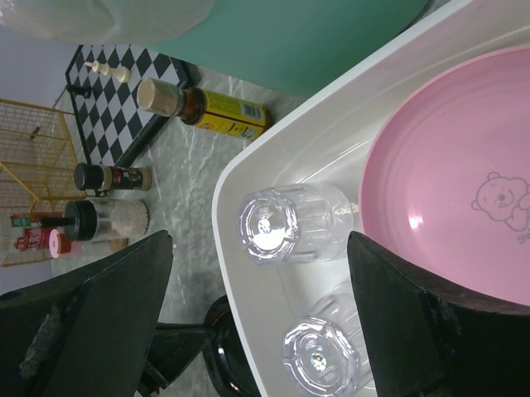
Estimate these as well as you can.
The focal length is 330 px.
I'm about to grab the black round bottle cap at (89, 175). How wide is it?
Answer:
Approx. 43 millimetres.
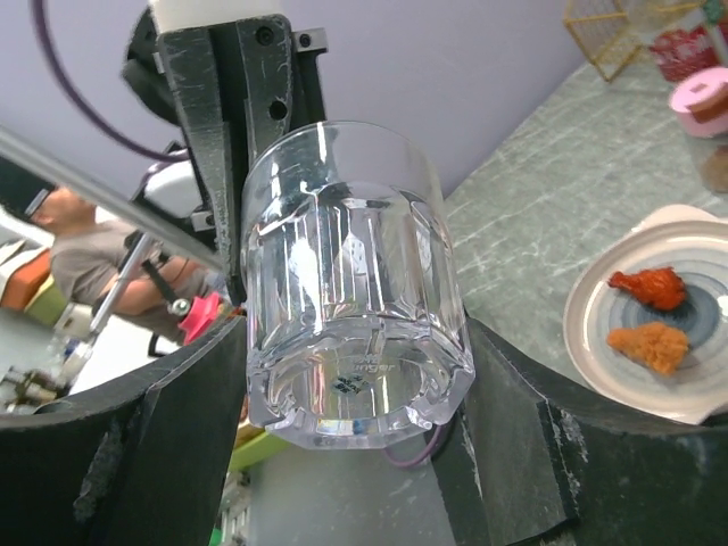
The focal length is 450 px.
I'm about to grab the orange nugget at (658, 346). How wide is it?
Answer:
Approx. 36 millimetres.
